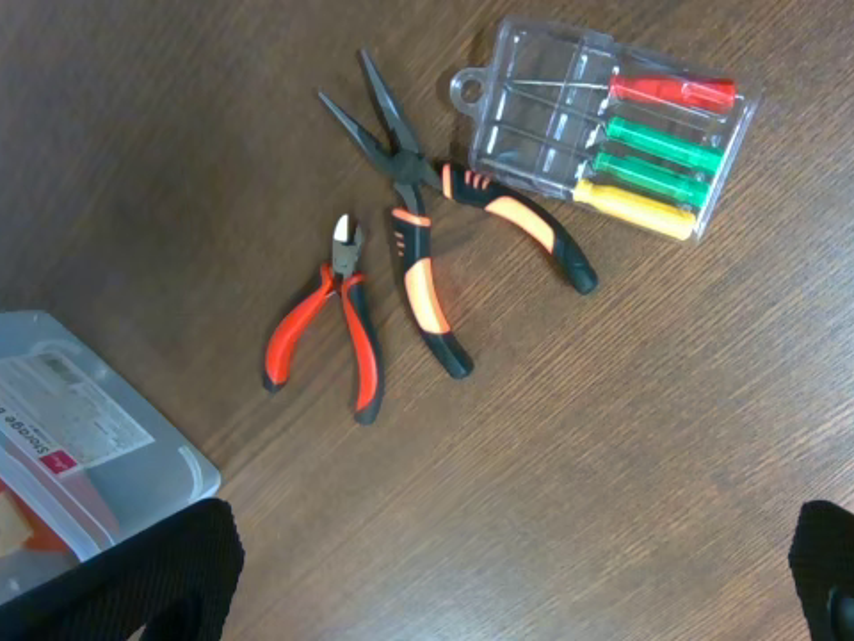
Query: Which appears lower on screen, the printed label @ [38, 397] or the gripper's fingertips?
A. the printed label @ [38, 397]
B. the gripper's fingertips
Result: B
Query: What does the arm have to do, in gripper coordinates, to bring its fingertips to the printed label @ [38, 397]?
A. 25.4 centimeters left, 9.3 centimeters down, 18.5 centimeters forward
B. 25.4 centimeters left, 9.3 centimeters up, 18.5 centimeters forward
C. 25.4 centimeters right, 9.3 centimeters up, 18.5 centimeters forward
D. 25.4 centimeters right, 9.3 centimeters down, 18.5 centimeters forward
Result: A
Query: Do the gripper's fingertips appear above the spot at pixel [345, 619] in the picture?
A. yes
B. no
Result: A
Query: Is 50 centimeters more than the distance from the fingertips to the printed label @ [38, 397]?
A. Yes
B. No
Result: A
